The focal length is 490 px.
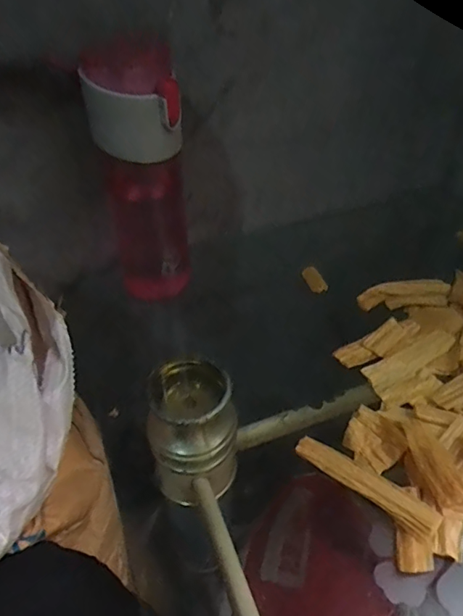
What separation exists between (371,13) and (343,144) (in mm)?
132

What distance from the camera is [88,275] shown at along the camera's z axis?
0.51m

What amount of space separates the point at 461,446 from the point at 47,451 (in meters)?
0.28

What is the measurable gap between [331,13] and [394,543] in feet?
1.52

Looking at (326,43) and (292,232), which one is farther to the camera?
(292,232)

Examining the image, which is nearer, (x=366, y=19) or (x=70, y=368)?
(x=70, y=368)

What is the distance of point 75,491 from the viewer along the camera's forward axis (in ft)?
1.29

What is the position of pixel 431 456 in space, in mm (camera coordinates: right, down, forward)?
(135, 101, 332)

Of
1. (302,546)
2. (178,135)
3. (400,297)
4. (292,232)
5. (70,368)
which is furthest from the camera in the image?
(292,232)

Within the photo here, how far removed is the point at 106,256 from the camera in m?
0.51

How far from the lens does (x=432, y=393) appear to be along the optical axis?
0.39 metres

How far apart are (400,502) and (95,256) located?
1.191ft

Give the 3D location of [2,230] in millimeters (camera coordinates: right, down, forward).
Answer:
(-234, -80, 502)

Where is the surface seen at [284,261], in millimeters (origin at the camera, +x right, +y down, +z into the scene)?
(68, -60, 627)

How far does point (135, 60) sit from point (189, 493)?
15.11 inches

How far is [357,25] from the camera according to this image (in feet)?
1.61

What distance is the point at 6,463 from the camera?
293 mm

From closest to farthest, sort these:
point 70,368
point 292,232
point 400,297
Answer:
1. point 70,368
2. point 400,297
3. point 292,232

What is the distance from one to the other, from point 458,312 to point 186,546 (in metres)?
0.44

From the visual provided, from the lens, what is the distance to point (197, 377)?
0.44m

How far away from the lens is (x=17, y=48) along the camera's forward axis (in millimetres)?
358

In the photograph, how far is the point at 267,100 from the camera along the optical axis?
494mm

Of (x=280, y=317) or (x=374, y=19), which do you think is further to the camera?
(x=280, y=317)
